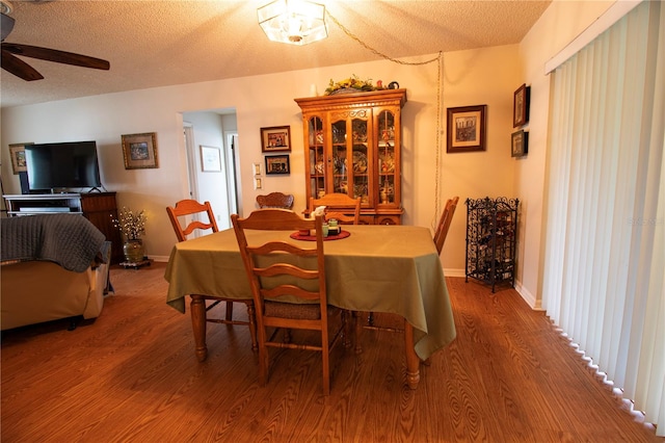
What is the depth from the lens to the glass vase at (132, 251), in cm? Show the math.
Edges: (133, 240), (133, 263)
Actual size parallel to the image plane ≈ 31.2 cm
Size in the image = 263 - 240 = 23 px
Focal length ≈ 310 px
Depth = focal length × actual size / size in the image = 310 × 31.2 / 23 = 420.5 cm
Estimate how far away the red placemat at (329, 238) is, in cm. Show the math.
Edges: (290, 237), (350, 235)
Actual size parallel to the image plane ≈ 37.5 cm
Size in the image = √((350 - 290)² + (237 - 235)²) = 60 px
Depth = focal length × actual size / size in the image = 310 × 37.5 / 60 = 193.8 cm
